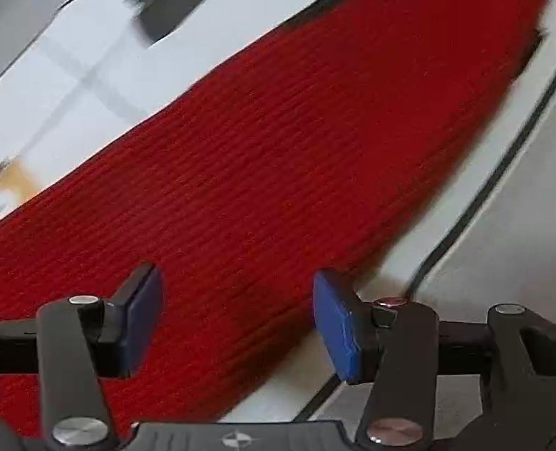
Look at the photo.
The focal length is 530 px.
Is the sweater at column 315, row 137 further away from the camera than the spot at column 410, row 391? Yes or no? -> Yes.
